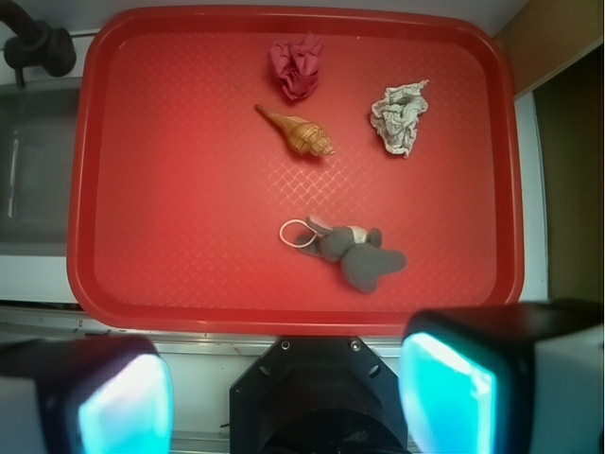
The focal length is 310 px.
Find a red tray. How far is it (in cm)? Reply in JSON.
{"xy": [85, 265], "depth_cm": 26.3}
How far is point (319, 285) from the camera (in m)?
0.27
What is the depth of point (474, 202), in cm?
28.3
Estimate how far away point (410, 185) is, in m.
0.28
